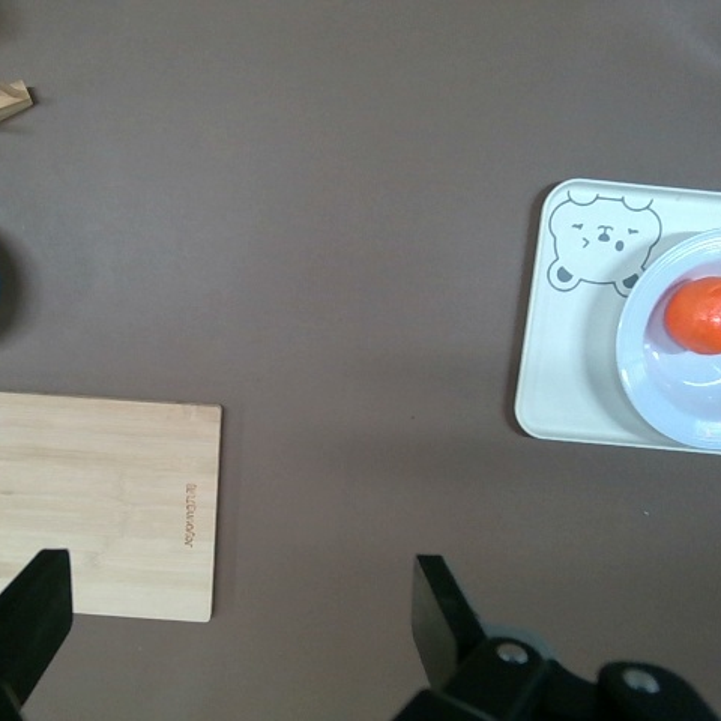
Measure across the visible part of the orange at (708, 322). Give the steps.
True size ≈ 7.6 cm
Endpoints: (708, 277), (708, 355)
Size in the image = 355 - 277 = 78 px
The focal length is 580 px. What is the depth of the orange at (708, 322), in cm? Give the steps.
Distance = focal length · true size / size in the image = 580 · 7.6 / 78 = 56.5 cm
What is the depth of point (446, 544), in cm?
62.7
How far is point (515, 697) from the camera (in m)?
0.092
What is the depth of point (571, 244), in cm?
59.0
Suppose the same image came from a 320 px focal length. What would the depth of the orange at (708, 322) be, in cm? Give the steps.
Distance = focal length · true size / size in the image = 320 · 7.6 / 78 = 31.2 cm
